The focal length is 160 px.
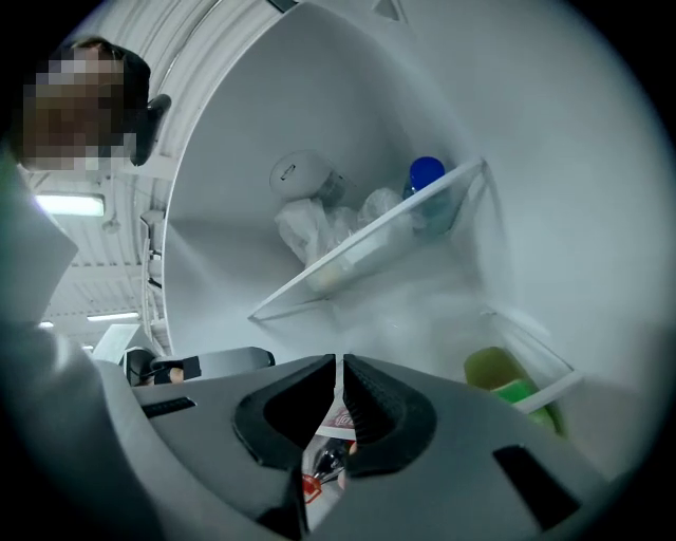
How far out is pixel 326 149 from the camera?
9.77 inches

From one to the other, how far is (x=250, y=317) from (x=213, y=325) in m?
0.074

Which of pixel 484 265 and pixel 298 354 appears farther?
pixel 298 354

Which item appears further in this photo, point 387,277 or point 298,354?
point 387,277

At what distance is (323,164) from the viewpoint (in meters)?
0.275

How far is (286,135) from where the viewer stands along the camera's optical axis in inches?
7.82

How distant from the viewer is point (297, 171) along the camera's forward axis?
26.4 centimetres

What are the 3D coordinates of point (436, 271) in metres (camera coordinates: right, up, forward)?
(0.239, 0.007, 0.353)

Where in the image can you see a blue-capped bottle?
(426, 181)

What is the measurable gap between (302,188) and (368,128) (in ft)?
0.558

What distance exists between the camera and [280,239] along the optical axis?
43.1cm

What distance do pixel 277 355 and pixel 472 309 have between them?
449 mm

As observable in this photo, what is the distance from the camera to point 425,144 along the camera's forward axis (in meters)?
0.164

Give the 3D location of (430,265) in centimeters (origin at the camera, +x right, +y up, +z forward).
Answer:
(22.6, 2.0, 36.0)

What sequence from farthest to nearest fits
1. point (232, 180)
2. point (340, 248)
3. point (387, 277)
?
point (387, 277), point (232, 180), point (340, 248)

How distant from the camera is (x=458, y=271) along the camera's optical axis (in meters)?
0.325

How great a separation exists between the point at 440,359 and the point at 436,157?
43.2cm

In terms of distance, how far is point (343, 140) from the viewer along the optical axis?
239 mm
